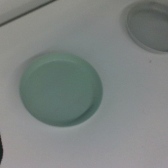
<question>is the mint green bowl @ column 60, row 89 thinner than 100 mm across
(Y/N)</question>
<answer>N.</answer>
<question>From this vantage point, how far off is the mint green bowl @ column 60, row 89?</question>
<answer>502 mm.</answer>
